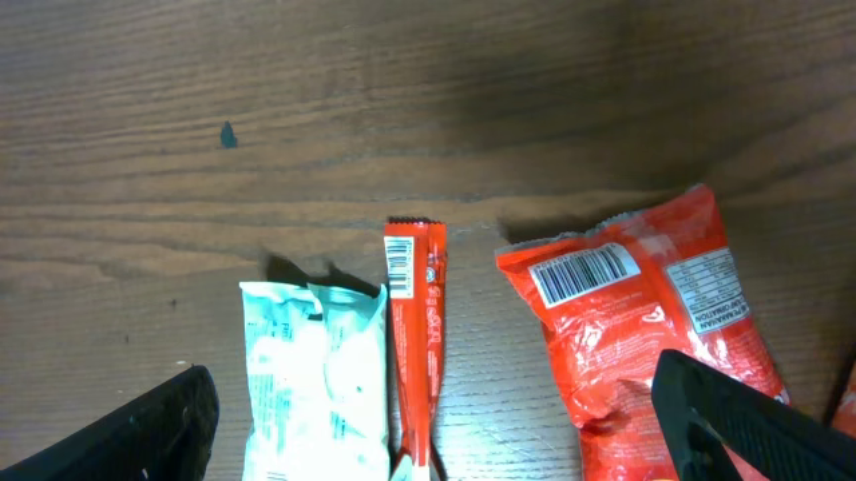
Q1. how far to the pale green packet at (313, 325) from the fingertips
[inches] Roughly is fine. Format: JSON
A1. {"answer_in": 5}

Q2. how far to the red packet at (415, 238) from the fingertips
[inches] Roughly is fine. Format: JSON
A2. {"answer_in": 5}

